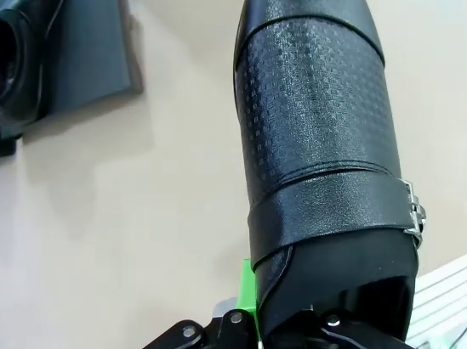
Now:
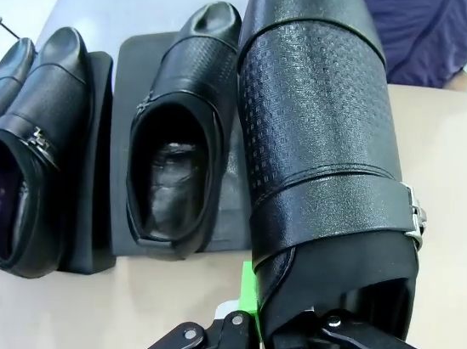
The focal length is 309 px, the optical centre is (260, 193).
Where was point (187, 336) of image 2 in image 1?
on the gripper
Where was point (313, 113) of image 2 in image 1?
moved
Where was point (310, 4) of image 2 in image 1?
moved
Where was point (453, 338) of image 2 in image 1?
hidden
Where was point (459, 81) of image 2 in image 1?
out of view
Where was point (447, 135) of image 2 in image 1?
out of view
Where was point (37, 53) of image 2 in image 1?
out of view
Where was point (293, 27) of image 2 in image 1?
moved
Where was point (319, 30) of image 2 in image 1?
moved
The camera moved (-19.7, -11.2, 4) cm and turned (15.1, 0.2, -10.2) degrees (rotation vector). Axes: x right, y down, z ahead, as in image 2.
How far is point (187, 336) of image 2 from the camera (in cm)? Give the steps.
Match in image 1: it moves with the camera, so can't triangulate
Estimated depth ≈ 9.8 cm
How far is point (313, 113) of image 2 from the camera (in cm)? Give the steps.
Match in image 1: it moved, so can't triangulate
Estimated depth ≈ 10.5 cm
